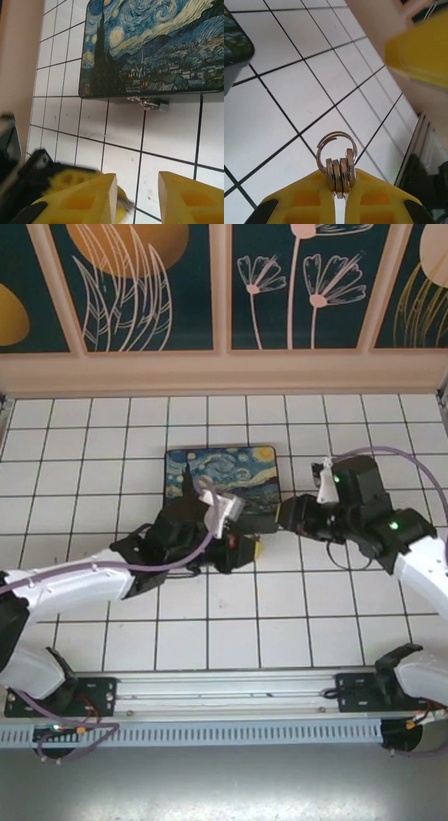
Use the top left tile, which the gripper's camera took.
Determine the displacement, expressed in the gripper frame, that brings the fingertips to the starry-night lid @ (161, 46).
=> 3.1 cm to the right, then 4.6 cm up, then 16.1 cm forward.
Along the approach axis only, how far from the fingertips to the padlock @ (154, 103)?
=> ~17.7 cm.
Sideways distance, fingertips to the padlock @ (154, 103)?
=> 2.9 cm to the right.
